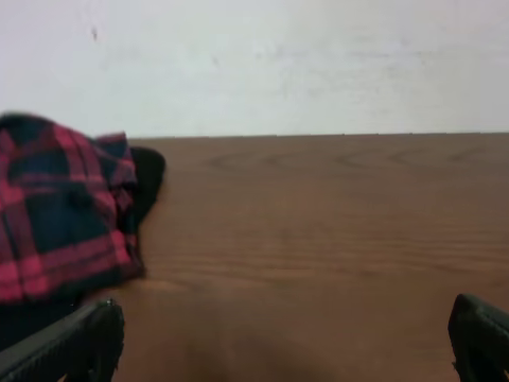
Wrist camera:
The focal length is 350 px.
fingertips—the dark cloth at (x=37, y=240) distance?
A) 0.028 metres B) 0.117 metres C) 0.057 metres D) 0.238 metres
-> D
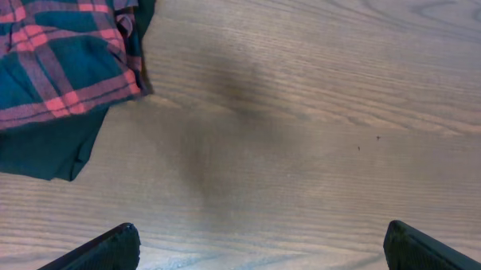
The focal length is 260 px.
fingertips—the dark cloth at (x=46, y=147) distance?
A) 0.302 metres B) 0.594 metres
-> A
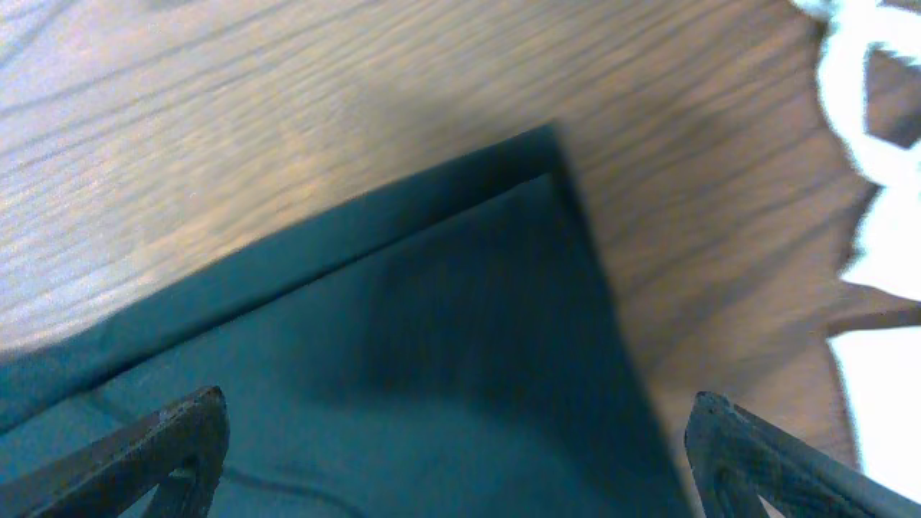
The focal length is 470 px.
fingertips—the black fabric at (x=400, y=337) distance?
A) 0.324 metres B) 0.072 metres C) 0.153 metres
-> B
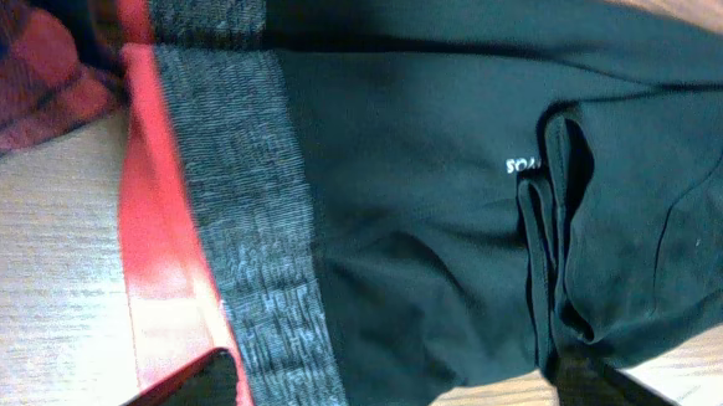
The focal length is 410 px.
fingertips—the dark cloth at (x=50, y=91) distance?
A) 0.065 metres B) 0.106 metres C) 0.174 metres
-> B
